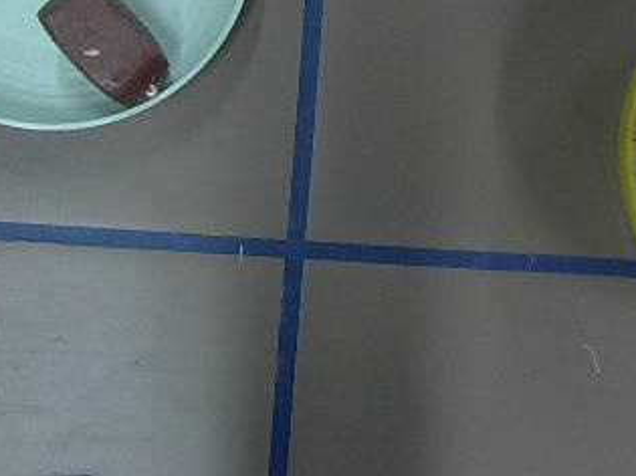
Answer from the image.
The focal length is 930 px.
the point at (122, 251) depth (metres) = 0.49
the point at (67, 283)–the point at (79, 49) distance (metres) = 0.13
Distance (the point at (431, 109), the point at (562, 180)) (metres) = 0.08
3D distance between the point at (550, 388) and the point at (45, 468) (metres) = 0.27
